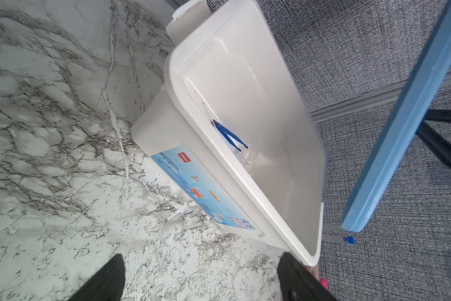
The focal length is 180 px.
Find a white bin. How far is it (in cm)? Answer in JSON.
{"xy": [229, 82], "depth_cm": 36.3}
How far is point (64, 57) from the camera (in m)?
0.248
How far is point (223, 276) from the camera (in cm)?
37.3
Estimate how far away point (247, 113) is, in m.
0.402
